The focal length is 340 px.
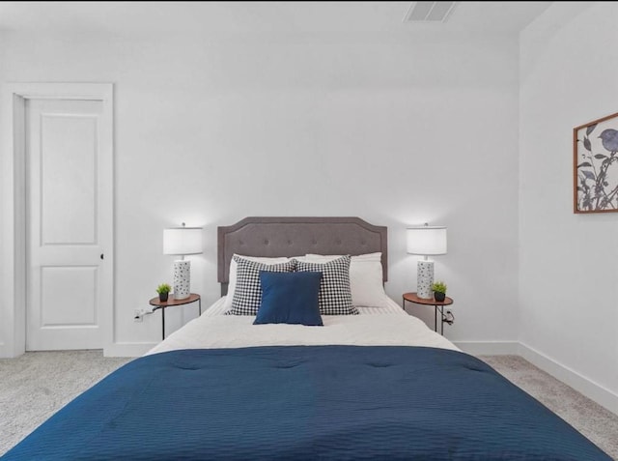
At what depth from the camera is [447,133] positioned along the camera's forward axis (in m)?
2.88

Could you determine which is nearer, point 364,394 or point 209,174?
point 364,394

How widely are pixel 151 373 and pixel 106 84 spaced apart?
8.53 feet

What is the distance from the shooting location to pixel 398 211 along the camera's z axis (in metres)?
2.88

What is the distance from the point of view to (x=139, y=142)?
2.84 meters

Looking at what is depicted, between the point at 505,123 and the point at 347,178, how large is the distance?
1.44 metres

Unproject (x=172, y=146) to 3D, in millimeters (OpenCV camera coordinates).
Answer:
(-1152, -708, 2844)

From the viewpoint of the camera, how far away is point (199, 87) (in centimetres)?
285

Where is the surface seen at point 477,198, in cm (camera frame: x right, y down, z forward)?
(145, -27, 290)

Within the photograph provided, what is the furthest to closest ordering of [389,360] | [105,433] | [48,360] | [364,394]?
[48,360]
[389,360]
[364,394]
[105,433]

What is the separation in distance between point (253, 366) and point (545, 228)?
2484 millimetres

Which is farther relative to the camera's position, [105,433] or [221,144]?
[221,144]

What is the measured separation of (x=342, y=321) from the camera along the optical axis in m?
2.00

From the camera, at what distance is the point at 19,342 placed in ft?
9.36

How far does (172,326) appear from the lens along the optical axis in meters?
2.89

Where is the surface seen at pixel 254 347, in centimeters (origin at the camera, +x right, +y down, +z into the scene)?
(-25, 53, 152)

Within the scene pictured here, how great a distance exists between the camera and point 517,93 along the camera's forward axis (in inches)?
114

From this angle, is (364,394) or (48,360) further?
(48,360)

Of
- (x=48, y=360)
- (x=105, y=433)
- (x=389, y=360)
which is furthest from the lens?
(x=48, y=360)

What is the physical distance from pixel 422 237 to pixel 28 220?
3.32 m

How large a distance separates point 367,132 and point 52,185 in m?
2.75

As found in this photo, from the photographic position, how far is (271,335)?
1699mm

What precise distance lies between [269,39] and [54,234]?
2491mm
